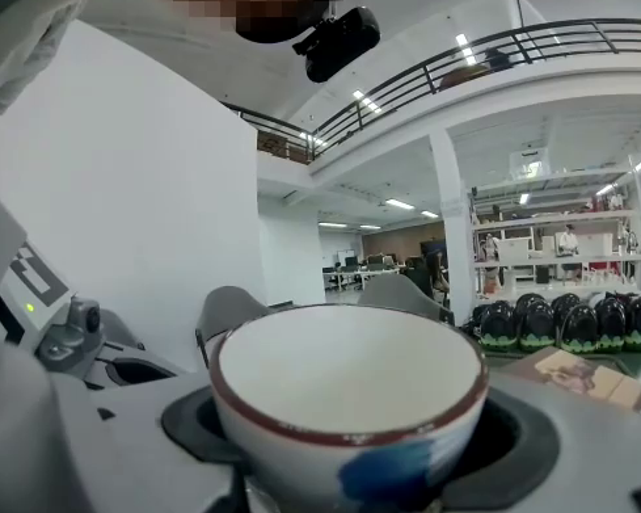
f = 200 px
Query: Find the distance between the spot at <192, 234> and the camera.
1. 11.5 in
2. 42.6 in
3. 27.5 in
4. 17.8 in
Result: 2
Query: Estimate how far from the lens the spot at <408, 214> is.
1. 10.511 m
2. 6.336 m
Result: 2
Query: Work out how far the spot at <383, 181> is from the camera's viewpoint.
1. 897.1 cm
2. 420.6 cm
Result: 2
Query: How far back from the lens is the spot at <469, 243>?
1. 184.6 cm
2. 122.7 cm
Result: 1
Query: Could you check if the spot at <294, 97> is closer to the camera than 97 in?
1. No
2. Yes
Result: 1
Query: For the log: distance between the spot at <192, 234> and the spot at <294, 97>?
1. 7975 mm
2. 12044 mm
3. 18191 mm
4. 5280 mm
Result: 4
